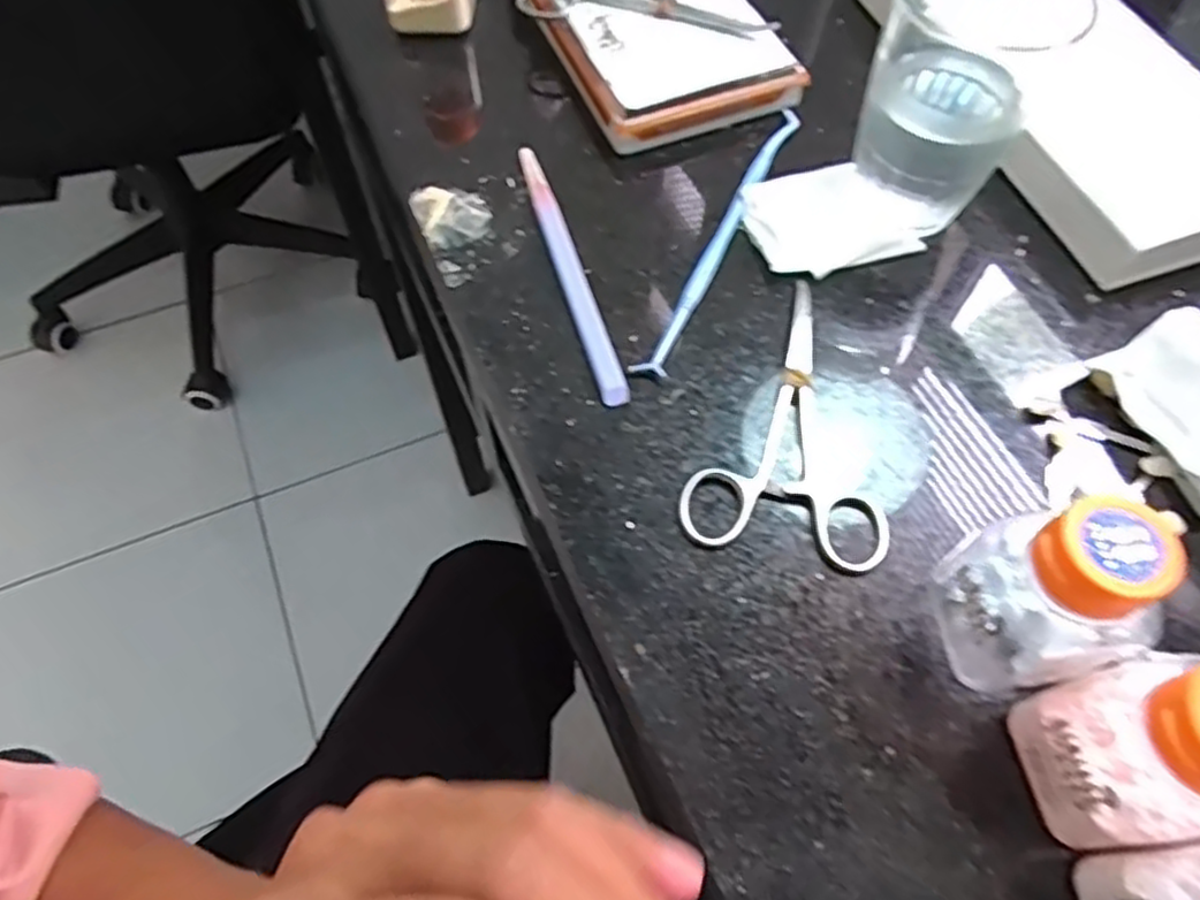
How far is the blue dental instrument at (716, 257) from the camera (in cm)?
33.7
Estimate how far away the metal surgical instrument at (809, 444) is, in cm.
29.4
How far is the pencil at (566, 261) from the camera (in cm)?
32.9
